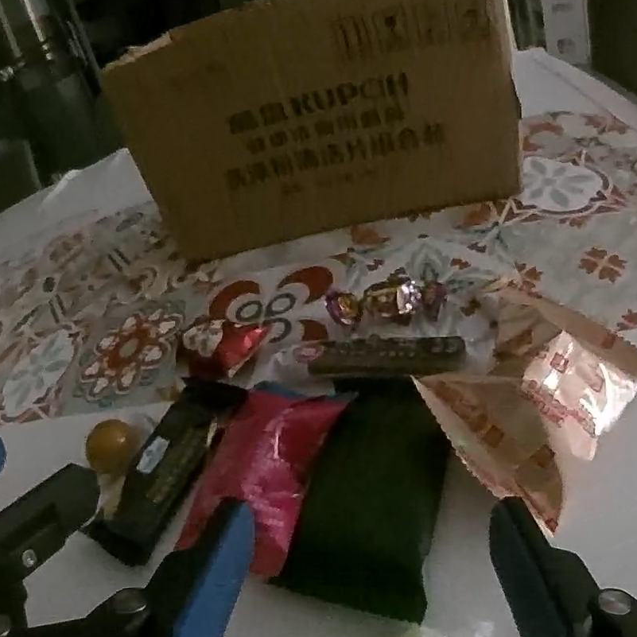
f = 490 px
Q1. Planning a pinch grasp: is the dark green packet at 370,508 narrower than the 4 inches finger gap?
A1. yes

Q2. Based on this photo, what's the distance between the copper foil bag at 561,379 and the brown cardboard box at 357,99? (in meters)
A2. 0.186

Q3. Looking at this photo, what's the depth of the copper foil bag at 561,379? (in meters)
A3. 0.147

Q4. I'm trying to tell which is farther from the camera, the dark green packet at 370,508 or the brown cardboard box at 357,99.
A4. brown cardboard box

